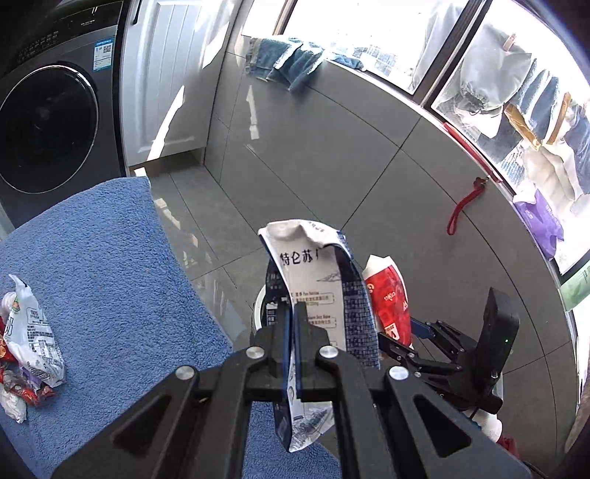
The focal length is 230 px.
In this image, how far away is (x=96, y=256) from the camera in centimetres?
20.7

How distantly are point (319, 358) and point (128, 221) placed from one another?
0.299 metres

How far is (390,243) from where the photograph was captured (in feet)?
1.605

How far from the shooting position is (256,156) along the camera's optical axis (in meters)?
0.733

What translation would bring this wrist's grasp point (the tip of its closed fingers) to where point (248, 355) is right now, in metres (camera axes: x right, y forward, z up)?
(-0.016, -0.053, -0.005)

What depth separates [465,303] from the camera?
0.378m

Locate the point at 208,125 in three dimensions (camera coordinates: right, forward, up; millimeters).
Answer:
(-383, 884, 569)

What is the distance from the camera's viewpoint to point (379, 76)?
455 mm

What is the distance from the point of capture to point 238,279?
0.791 meters

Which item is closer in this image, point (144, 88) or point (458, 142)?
point (458, 142)

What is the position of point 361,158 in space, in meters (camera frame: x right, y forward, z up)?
(0.156, 0.456, 0.200)

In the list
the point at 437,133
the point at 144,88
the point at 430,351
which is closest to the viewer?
the point at 437,133

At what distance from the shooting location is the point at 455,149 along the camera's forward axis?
296 mm

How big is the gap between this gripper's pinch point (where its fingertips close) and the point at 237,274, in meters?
0.702

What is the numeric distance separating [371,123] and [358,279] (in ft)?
1.369

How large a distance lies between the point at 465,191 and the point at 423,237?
139 millimetres

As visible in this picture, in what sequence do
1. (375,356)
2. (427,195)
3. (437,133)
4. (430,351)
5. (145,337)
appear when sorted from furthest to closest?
(430,351) → (427,195) → (437,133) → (145,337) → (375,356)

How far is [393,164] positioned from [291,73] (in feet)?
1.171

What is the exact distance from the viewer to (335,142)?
0.491 metres

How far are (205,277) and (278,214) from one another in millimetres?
336

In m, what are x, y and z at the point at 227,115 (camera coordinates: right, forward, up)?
(-0.257, 0.767, 0.534)

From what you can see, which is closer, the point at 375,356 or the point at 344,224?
the point at 375,356

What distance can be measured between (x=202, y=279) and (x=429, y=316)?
0.709 m

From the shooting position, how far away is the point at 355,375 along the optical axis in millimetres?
66

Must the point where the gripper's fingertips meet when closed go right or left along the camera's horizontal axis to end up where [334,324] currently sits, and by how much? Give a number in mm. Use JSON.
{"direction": "right", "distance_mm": 24}

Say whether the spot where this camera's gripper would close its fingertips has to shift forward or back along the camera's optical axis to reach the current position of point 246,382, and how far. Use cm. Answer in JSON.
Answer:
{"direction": "back", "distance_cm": 6.5}

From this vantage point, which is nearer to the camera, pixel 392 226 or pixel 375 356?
pixel 375 356
